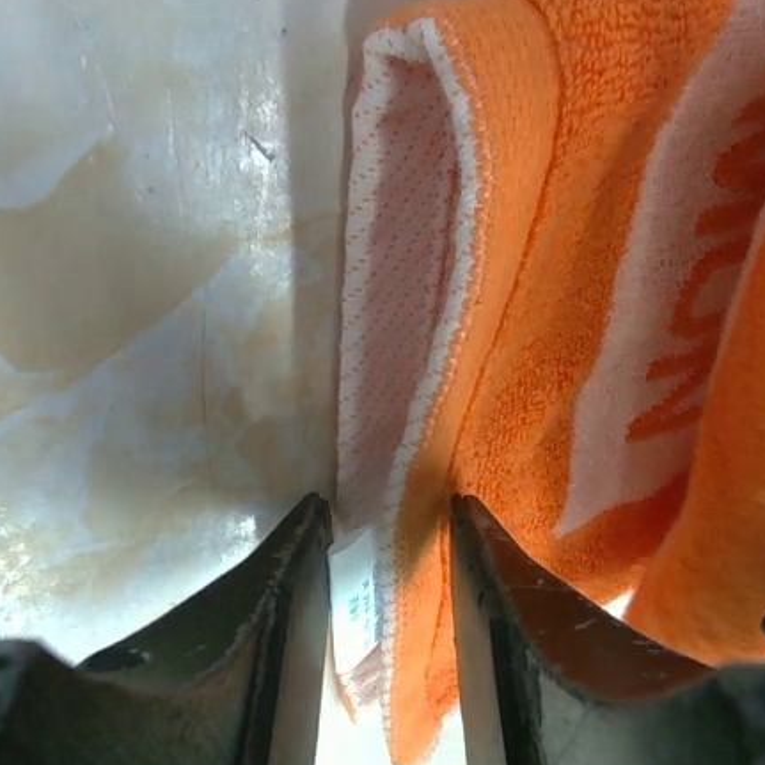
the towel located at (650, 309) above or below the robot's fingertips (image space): above
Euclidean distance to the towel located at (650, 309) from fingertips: 67 millimetres
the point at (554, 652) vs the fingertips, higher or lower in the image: lower
